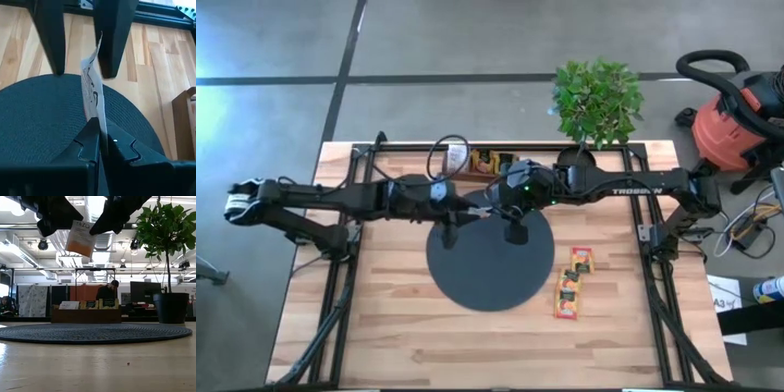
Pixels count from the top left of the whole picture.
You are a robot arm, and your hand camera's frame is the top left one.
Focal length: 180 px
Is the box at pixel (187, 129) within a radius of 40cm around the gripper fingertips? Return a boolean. true
